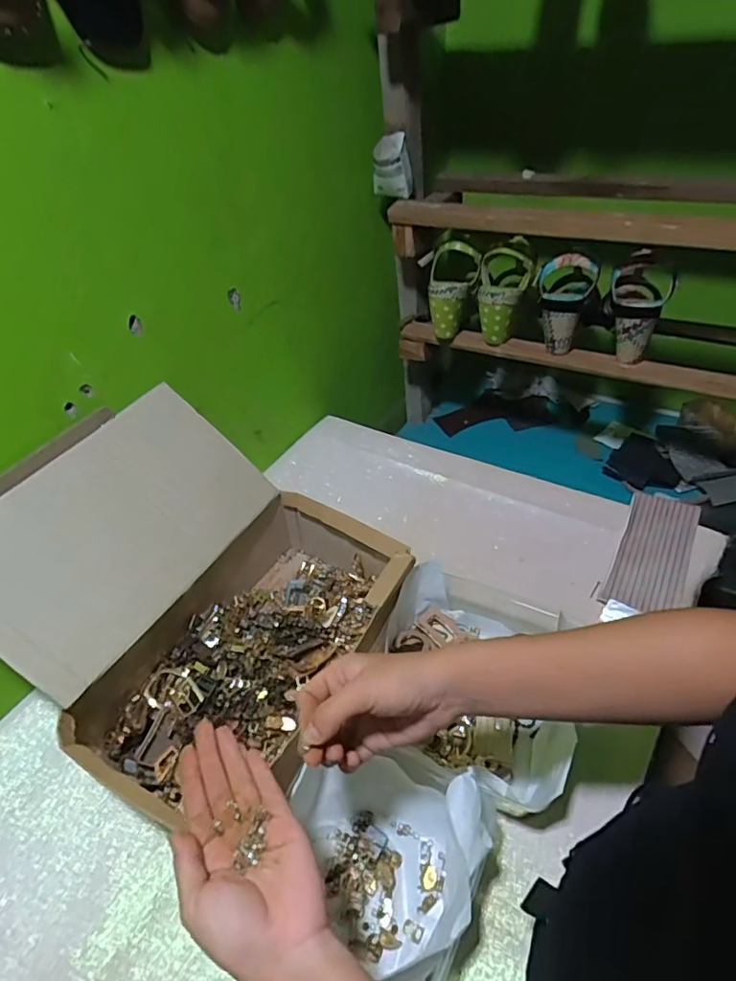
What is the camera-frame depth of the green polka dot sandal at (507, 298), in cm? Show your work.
Edges: (512, 238), (496, 346)
Real size parallel to the image plane ≈ 16.6 cm
Size in pixels = √((512 − 496)² + (346 − 238)²) = 109 px
Focal length ≈ 540 px
Depth = focal length × real size / size in pixels = 540 × 16.6 / 109 = 82.2 cm
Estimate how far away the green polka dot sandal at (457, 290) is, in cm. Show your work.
Edges: (459, 239), (445, 342)
Real size parallel to the image plane ≈ 16.4 cm
Size in pixels = √((459 − 445)² + (342 − 239)²) = 104 px
Depth = focal length × real size / size in pixels = 540 × 16.4 / 104 = 85.2 cm
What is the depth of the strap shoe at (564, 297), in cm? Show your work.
Edges: (585, 255), (547, 350)
Real size parallel to the image plane ≈ 14.9 cm
Size in pixels = √((585 − 547)² + (350 − 255)²) = 102 px
Depth = focal length × real size / size in pixels = 540 × 14.9 / 102 = 78.9 cm
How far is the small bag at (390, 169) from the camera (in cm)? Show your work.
Edges: (395, 132), (397, 199)
Real size parallel to the image plane ≈ 10.3 cm
Size in pixels = √((397 − 395)² + (199 − 132)²) = 67 px
Depth = focal length × real size / size in pixels = 540 × 10.3 / 67 = 83.0 cm
